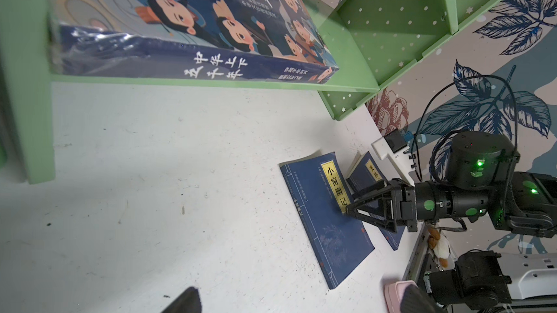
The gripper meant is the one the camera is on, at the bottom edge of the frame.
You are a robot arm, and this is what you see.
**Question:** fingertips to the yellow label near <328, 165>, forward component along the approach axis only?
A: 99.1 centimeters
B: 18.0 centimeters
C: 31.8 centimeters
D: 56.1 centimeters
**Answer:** C

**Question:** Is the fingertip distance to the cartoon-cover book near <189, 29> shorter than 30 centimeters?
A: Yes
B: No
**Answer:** A

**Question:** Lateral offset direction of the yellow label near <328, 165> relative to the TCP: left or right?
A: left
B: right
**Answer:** B

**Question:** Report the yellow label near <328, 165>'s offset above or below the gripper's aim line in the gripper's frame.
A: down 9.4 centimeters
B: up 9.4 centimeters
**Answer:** A

